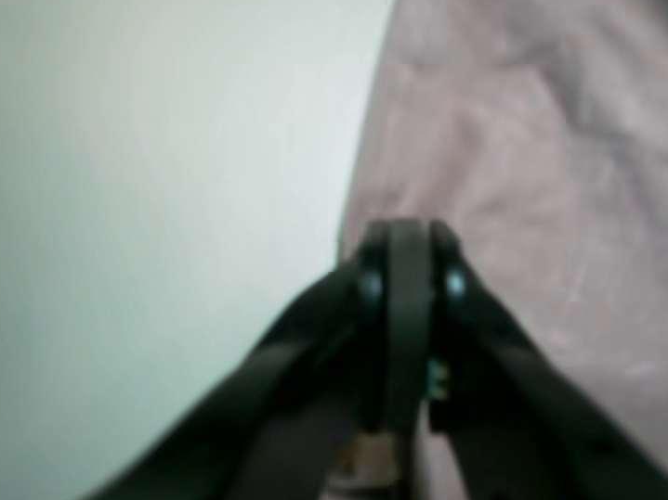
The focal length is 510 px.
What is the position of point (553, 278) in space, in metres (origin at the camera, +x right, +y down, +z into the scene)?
(0.072, 0.009, 0.157)

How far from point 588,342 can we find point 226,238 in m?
0.122

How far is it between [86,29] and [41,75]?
2.2cm

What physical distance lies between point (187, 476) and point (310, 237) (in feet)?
0.378

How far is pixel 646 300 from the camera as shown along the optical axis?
0.157 meters

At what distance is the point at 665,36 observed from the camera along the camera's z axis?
0.180 metres

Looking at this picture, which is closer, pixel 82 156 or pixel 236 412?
pixel 236 412

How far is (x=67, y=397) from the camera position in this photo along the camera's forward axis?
160 mm

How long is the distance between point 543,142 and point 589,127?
0.056 ft

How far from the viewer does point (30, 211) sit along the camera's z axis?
0.567 ft

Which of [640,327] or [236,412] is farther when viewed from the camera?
[640,327]

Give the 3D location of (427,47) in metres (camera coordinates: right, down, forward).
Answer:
(0.035, -0.073, 0.185)

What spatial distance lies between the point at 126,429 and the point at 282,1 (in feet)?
0.494

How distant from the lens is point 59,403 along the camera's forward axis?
16.0 cm

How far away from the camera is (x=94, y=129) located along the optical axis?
178mm

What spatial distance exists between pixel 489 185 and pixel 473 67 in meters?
0.048

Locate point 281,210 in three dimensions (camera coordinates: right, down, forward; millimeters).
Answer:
(-16, -13, 170)

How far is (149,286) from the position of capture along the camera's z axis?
0.166 m

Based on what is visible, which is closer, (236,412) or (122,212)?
(236,412)

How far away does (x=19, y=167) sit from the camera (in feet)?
0.578

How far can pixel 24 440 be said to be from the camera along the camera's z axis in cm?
15.8
